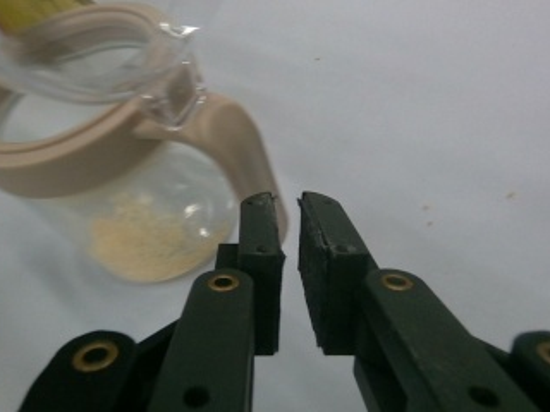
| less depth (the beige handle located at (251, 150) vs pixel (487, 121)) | the beige handle located at (251, 150) |
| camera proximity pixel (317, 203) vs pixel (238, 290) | pixel (238, 290) |
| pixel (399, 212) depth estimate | 17.6 centimetres |
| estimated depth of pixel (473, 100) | 20.4 centimetres |
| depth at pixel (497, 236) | 16.2 centimetres |
